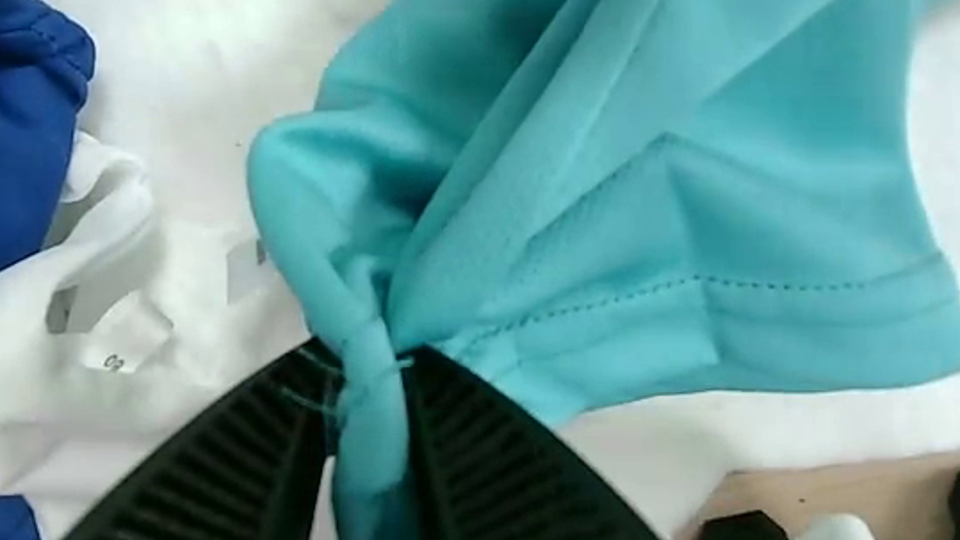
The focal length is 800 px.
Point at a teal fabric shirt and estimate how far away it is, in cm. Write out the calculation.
Pixel: (604, 171)
Edges: (253, 198), (918, 198)
Size in pixels = 918 - 253 = 665 px
True size: about 12.0 cm
Distance from the camera = focal length * true size / size in pixels = 800 * 12.0 / 665 = 14.4 cm
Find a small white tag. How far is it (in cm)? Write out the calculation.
Pixel: (134, 328)
Edges: (99, 369), (154, 306)
Size in pixels = sqrt((154 - 99)^2 + (369 - 306)^2) = 84 px
True size: about 1.7 cm
Distance from the camera = focal length * true size / size in pixels = 800 * 1.7 / 84 = 16.2 cm
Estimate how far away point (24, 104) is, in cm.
17.1
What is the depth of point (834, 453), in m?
0.18
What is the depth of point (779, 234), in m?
0.14
